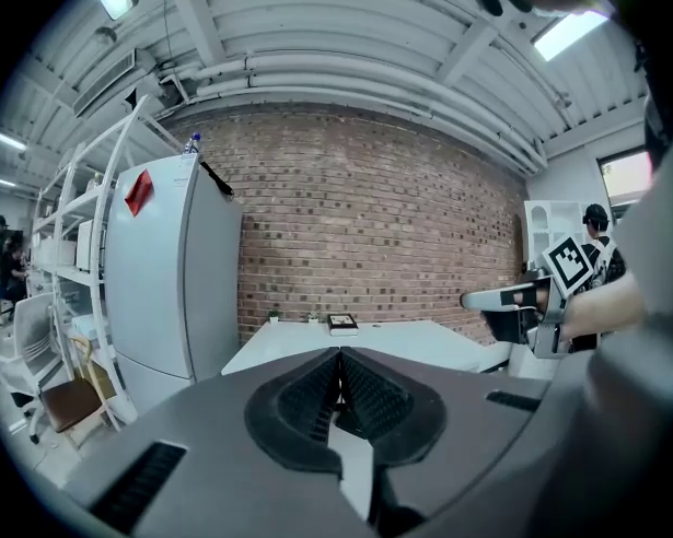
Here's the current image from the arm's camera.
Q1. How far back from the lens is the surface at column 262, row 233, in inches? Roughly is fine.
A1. 41

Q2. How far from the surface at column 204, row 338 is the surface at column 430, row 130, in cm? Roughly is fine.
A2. 229

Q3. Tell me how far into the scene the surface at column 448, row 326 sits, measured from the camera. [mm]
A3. 1231

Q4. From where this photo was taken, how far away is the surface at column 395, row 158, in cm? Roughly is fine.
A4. 113

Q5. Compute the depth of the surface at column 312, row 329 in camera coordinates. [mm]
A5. 962

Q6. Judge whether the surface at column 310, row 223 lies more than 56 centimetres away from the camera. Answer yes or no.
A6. yes

